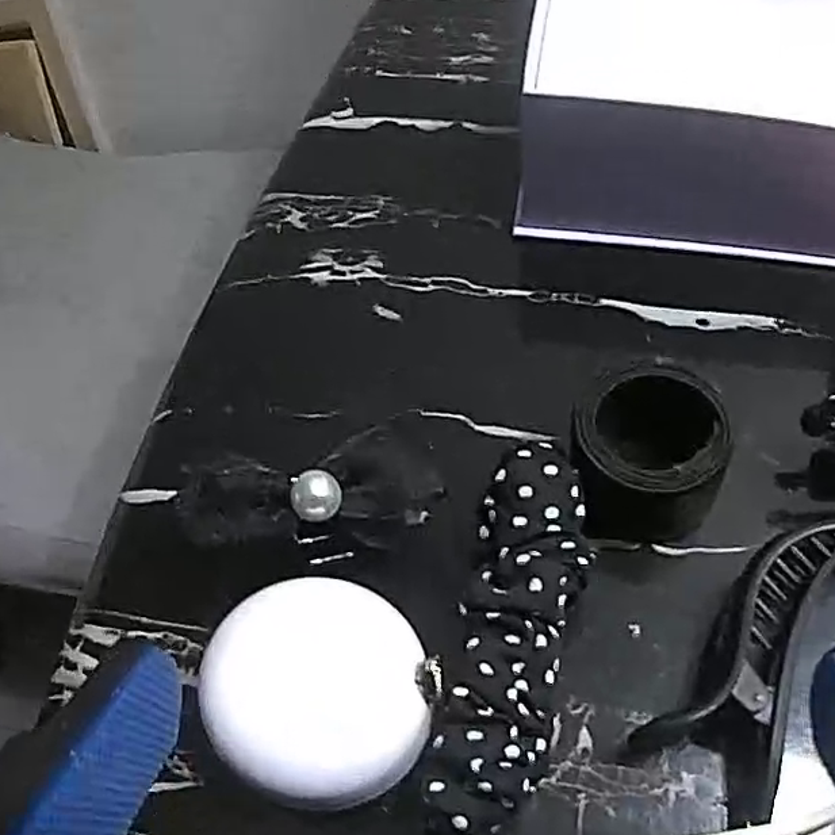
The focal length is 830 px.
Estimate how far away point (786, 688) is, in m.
0.170
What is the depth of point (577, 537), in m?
0.197
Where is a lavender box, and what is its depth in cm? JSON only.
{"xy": [769, 58], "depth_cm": 36.5}
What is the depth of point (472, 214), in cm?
29.6
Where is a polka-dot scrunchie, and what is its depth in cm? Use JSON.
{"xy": [483, 762], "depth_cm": 15.7}
